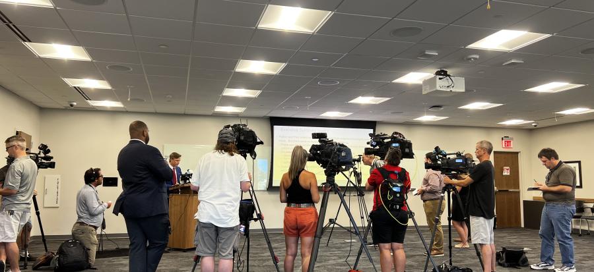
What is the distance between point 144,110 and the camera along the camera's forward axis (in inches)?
377

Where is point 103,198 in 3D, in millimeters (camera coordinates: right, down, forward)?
(-4376, 1421, 9461)

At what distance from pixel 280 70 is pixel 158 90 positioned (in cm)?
255

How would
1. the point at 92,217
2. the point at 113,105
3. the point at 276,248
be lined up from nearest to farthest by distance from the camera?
1. the point at 92,217
2. the point at 276,248
3. the point at 113,105

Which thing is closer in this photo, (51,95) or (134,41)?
(134,41)

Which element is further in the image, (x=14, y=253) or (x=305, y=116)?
(x=305, y=116)

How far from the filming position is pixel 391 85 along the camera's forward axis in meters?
6.85

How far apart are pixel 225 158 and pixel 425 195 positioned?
4228 millimetres

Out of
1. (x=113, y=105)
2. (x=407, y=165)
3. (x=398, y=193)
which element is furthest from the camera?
(x=407, y=165)

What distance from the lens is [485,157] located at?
4.58 m

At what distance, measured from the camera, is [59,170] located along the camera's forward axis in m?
9.23

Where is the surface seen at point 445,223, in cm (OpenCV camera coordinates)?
(397, 235, 1119)

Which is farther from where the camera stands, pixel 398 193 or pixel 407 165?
pixel 407 165

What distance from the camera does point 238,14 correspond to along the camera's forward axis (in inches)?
156

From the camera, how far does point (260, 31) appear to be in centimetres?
441

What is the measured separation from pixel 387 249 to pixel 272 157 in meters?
6.64

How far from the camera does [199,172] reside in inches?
130

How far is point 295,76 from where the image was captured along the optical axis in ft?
20.6

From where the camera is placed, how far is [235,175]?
3.30 m

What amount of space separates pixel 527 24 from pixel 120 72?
5.20 meters

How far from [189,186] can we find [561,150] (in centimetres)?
1010

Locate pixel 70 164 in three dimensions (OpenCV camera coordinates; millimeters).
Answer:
(-5057, 650, 9336)

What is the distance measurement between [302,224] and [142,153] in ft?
4.89
